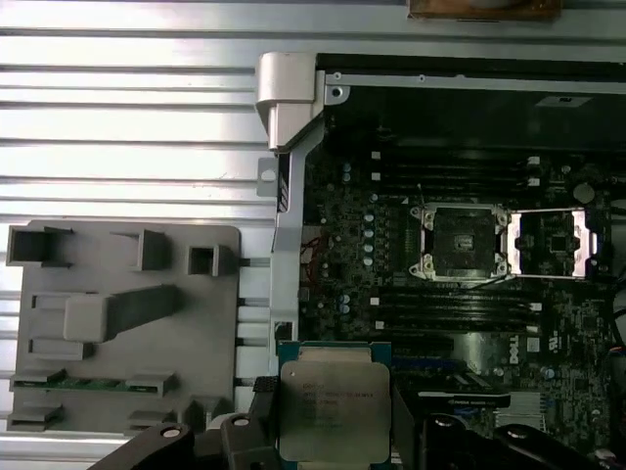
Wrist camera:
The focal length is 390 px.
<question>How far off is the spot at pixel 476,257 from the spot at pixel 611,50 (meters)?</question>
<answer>It's about 0.268 meters.</answer>
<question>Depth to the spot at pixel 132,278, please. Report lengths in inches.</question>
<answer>Its depth is about 15.3 inches.</answer>
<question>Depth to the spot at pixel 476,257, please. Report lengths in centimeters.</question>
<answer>It's about 36.9 centimeters away.</answer>
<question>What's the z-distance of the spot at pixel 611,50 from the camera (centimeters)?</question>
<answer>The depth is 40.2 centimeters.</answer>
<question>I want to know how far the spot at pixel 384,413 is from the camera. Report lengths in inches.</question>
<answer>About 5.8 inches from the camera.</answer>
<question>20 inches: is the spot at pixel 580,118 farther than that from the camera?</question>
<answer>nope</answer>
